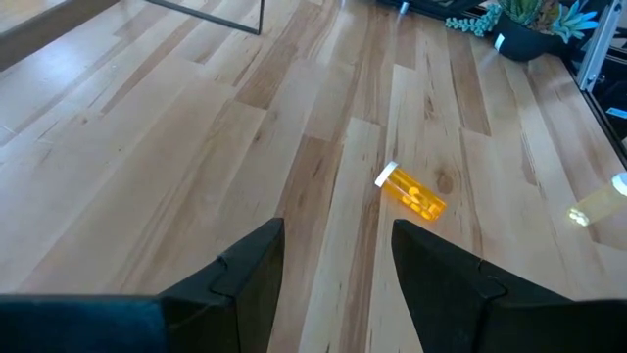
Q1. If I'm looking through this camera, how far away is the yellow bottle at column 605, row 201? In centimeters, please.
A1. 29.9 centimeters.

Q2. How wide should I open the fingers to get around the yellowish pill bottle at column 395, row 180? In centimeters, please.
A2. 2.3 centimeters.

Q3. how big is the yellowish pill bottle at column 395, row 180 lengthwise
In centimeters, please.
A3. 6.4 centimeters.

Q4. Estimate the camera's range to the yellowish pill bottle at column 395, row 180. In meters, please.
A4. 0.295 meters.

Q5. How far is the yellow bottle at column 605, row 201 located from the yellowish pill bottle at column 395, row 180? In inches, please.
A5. 8.0 inches.

